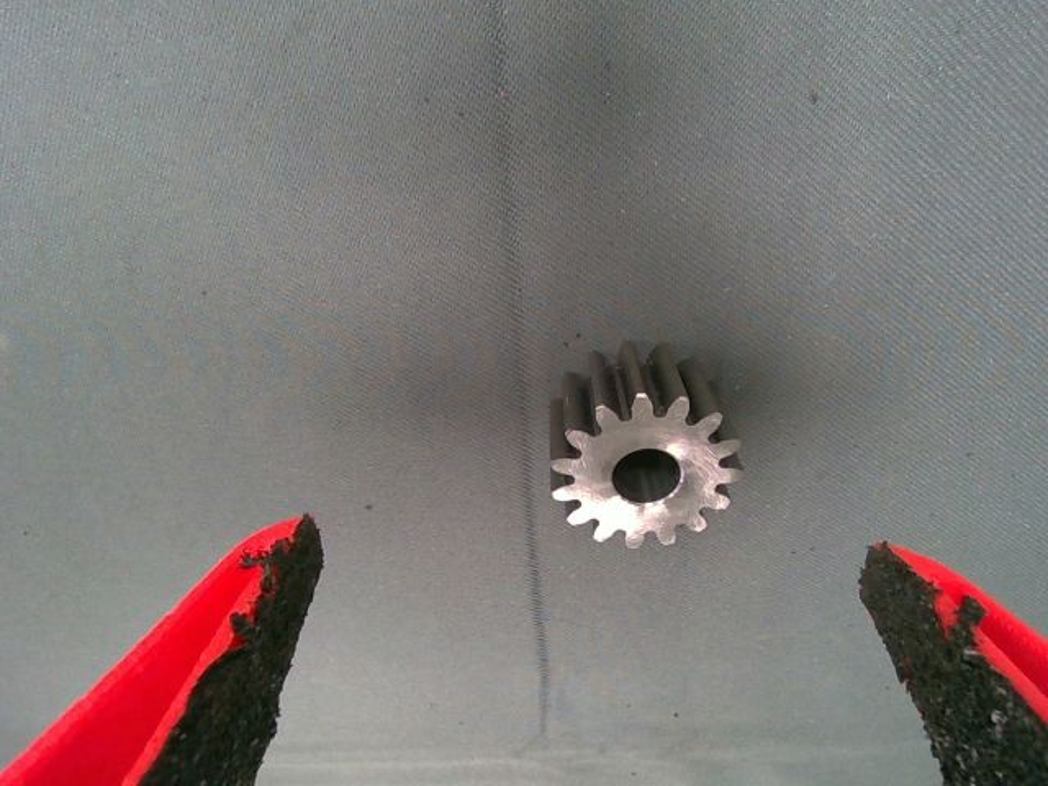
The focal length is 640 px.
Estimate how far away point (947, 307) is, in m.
0.142
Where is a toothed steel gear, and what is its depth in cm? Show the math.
Position in the image: (639, 457)
Edges: (551, 445), (739, 445)
Span in pixels = 739 - 551 = 188 px
Real span ≈ 3.9 cm
Depth = focal length × real span / span in pixels = 640 × 3.9 / 188 = 13.3 cm
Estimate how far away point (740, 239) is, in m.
0.135
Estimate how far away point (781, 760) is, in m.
0.233
